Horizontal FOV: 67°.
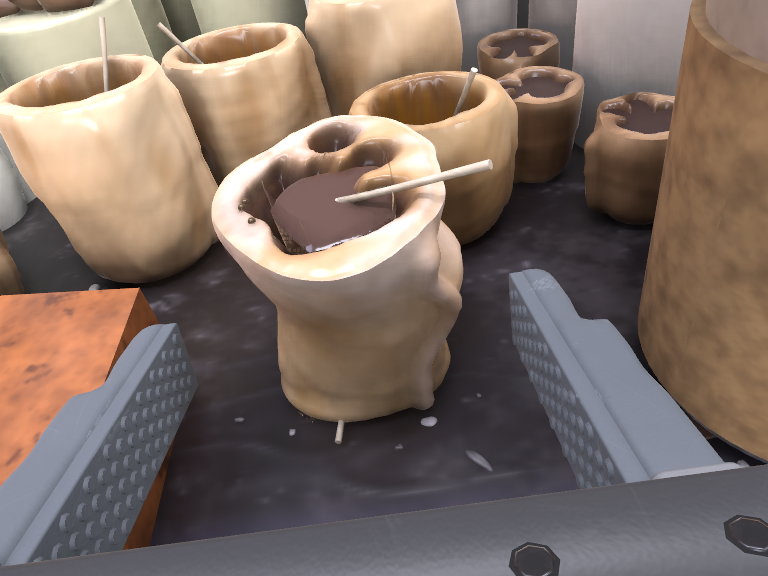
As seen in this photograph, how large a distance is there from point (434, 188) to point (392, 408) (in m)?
0.075

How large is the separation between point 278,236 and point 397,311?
0.048 metres

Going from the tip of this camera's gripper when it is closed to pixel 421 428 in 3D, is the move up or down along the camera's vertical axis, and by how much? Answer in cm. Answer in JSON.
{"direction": "down", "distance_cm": 3.4}

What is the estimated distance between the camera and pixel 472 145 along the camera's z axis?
21.6 cm

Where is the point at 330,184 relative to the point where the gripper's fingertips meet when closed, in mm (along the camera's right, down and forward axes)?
(-6, -41, 14)

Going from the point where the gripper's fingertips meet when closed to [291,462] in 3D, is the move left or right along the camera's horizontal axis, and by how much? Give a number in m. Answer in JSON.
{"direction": "left", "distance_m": 0.020}

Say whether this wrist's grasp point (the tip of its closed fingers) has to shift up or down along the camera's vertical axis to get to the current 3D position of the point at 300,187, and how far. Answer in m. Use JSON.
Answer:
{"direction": "up", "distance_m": 0.040}

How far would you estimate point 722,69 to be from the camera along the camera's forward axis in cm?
11.6

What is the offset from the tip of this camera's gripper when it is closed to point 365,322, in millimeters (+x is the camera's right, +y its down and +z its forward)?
(5, -2, 2)

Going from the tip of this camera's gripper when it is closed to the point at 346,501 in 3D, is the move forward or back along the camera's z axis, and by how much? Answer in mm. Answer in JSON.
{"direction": "forward", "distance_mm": 20}

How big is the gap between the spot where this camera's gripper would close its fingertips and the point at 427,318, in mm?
25

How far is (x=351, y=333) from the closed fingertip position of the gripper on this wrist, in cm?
0.7

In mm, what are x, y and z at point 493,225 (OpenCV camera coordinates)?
(49, -28, 260)

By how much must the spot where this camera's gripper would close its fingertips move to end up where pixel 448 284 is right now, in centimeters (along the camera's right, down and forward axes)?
(2.7, -1.2, 0.7)

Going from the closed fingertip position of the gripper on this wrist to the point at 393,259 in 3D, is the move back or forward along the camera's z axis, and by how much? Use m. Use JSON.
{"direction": "back", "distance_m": 0.020}

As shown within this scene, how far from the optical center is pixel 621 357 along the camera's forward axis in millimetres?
105

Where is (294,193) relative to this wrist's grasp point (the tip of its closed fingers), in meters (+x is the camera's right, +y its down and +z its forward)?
(-0.016, -0.038, 0.013)

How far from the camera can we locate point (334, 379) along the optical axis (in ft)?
0.576

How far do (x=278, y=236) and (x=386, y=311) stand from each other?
4.7 cm

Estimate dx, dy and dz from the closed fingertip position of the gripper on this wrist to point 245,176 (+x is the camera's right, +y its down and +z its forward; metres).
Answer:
(-0.030, -0.043, 0.014)
